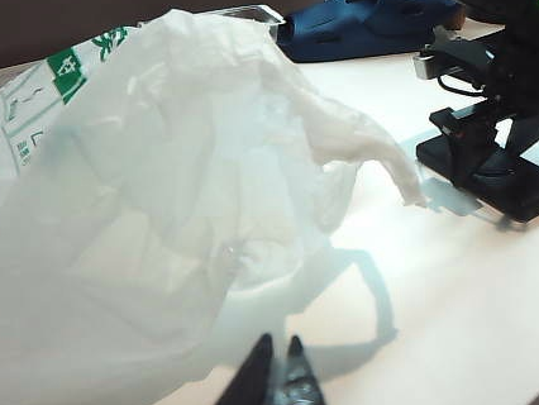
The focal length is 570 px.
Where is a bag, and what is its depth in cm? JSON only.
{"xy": [136, 227], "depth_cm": 31.5}
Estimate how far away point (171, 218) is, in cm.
33.4
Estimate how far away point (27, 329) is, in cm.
28.5
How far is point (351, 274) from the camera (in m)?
0.449
